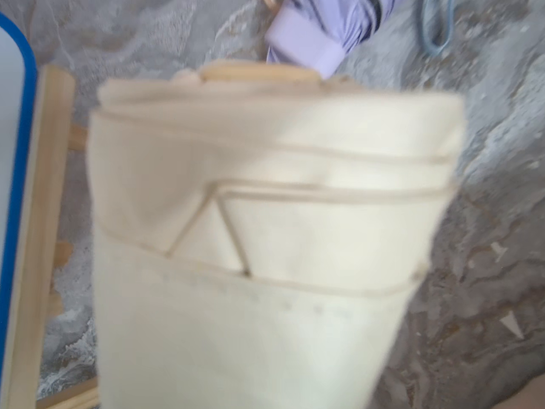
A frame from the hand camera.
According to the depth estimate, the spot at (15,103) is 11 centimeters from the camera.
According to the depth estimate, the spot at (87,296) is 20 centimeters from the camera.
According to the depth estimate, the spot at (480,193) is 22 centimeters from the camera.
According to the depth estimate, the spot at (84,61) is 20 centimeters from the camera.
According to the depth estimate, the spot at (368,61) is 22 centimeters from the camera.
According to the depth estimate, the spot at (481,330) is 22 centimeters from the camera.
